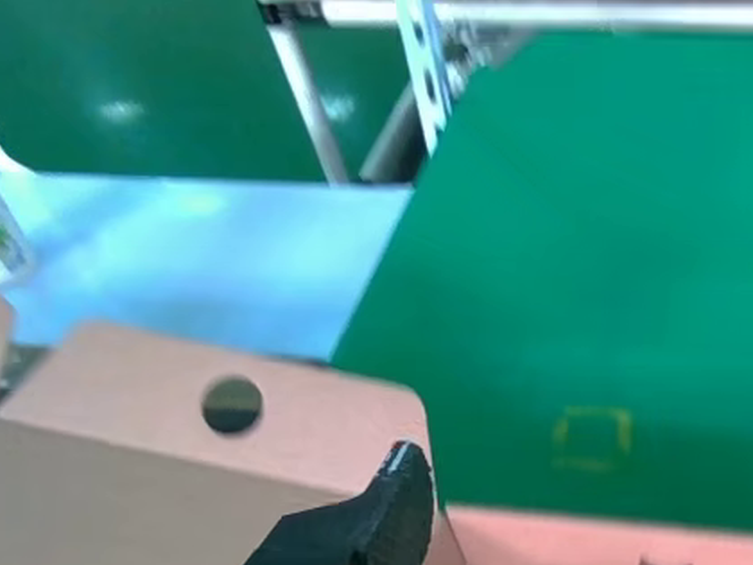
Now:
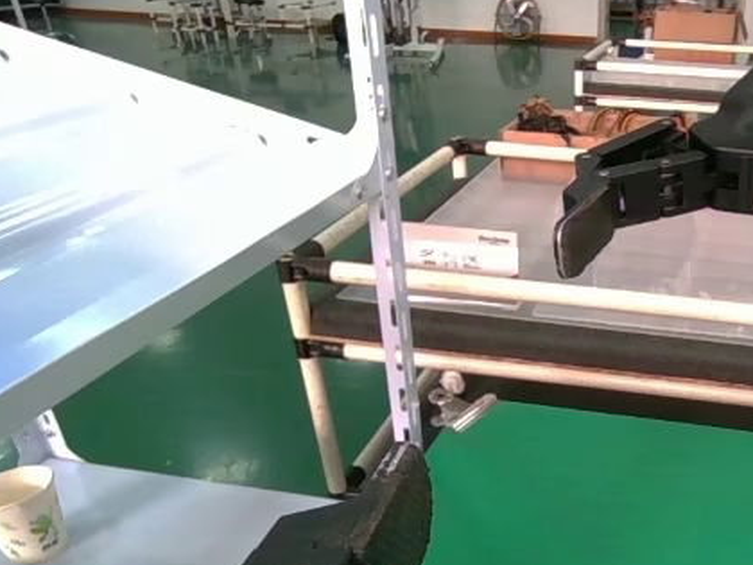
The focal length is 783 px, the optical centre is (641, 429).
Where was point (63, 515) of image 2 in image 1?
[23, 232]
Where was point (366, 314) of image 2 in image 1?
out of view
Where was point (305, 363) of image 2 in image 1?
[278, 34]
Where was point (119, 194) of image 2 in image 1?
out of view
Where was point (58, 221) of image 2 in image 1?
out of view
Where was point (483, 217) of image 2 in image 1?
out of view
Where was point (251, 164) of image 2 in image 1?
out of view
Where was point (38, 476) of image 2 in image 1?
out of view
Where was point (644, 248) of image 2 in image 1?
out of view
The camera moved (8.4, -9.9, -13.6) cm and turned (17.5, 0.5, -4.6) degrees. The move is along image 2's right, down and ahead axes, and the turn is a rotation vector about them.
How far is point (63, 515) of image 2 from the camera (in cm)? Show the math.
In image 1: (23, 232)
Lens distortion: too large to triangulate
Depth by eye ~ 84.2 cm
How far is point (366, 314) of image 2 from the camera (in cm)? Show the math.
In image 1: out of view, so can't triangulate
Depth by eye ~ 105.8 cm
